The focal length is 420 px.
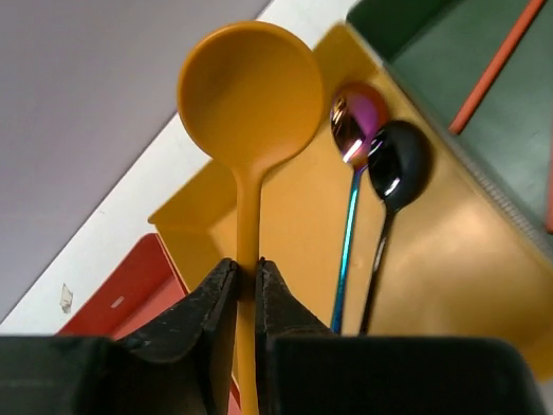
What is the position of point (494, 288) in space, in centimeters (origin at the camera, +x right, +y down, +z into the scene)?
(12.3, 4.6, 23.5)

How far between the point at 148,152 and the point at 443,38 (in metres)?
0.27

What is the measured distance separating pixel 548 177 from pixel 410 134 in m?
0.07

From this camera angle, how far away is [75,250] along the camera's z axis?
1.457 feet

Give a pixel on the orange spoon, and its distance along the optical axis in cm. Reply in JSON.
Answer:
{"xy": [250, 97], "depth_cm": 12.4}

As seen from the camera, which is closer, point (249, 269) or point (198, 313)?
point (198, 313)

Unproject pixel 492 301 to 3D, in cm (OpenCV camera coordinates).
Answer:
(12.2, 5.3, 23.5)

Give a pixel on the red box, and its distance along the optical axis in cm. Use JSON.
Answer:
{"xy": [134, 292], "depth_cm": 35.5}

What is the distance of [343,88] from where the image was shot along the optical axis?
0.27 meters

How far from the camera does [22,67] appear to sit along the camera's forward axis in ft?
0.88

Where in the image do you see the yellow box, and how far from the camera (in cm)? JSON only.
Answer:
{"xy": [482, 272], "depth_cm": 23.9}

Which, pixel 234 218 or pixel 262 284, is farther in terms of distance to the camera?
pixel 234 218

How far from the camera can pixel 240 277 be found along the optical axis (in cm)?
13.4

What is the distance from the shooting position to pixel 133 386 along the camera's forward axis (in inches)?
1.66

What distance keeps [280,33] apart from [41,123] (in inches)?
10.45

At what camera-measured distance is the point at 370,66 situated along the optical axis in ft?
0.88

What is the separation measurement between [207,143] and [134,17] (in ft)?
0.68

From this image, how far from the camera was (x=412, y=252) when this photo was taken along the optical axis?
26.0 centimetres

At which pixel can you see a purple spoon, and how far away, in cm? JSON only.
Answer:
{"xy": [357, 112], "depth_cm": 25.8}

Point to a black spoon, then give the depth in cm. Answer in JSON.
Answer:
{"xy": [399, 162], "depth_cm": 24.9}

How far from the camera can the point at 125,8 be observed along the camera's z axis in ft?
0.91
